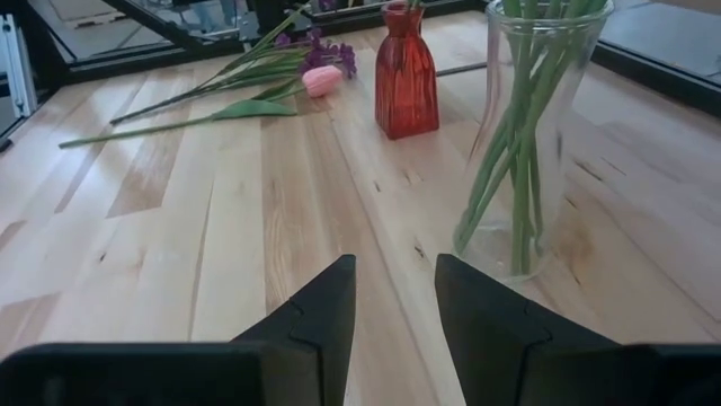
Distance from the surface at x=297, y=138 to the surface at x=255, y=105? Give it in centimeters. Answer: The distance of the surface at x=255, y=105 from the surface at x=297, y=138 is about 9.7 cm.
From this vantage point, how far off is the surface at x=248, y=64? Give it in centimeters. Answer: The surface at x=248, y=64 has a depth from the camera of 51.4 cm.
So how far away from us is the surface at x=450, y=143 in this picture? Give it in centimeters. Answer: The estimated depth of the surface at x=450, y=143 from the camera is 33.6 cm.
Depth comparison between the surface at x=297, y=138 and the surface at x=134, y=361: which is farther? Answer: Of the surface at x=297, y=138 and the surface at x=134, y=361, the one with the larger depth is the surface at x=297, y=138.
what's the gap in depth from the surface at x=301, y=358 to the surface at x=345, y=93
Give it in centimeters. Answer: How much farther the surface at x=345, y=93 is than the surface at x=301, y=358 from the camera: 39.9 cm.
For this image, determine the depth of the surface at x=255, y=105. Give it in centimeters. Answer: The camera sees the surface at x=255, y=105 at a depth of 43.2 cm.
